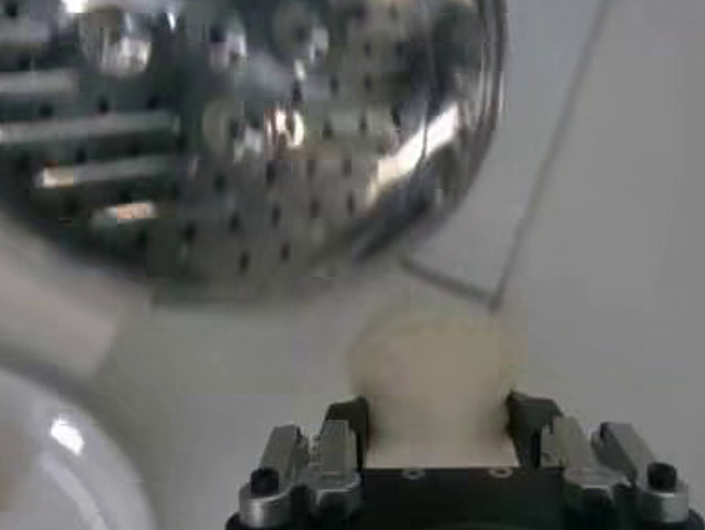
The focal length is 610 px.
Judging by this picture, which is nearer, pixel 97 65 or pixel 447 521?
pixel 447 521

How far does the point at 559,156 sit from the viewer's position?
0.617m

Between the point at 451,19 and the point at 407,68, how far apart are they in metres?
0.037

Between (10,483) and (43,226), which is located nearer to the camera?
(43,226)

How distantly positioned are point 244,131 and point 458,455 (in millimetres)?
212

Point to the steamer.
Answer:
(174,92)

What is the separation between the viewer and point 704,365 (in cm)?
67.3

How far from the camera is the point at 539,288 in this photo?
1.931 ft

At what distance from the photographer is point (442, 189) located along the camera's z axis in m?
0.333

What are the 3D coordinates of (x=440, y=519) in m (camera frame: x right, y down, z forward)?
(0.021, 0.061, 0.142)

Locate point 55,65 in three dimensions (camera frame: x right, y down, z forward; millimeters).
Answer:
(-142, -96, 307)

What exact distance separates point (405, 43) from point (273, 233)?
13.5 centimetres

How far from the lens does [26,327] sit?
26.0 cm

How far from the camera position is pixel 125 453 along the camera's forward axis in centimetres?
45.2

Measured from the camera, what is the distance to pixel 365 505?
153mm

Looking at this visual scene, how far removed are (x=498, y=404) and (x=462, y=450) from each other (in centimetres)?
2.2

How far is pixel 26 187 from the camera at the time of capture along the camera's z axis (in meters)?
0.299
